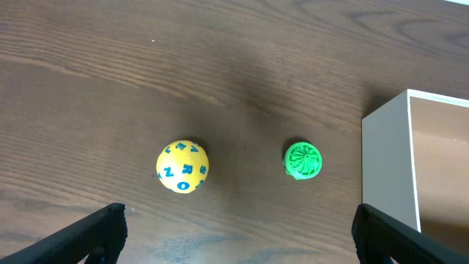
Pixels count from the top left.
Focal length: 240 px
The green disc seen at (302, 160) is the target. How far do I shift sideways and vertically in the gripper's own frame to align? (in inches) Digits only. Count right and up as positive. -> (3.6, -4.2)
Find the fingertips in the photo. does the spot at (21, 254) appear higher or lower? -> lower
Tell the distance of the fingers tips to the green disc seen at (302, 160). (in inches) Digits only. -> 9.8
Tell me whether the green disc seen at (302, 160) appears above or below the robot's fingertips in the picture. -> above
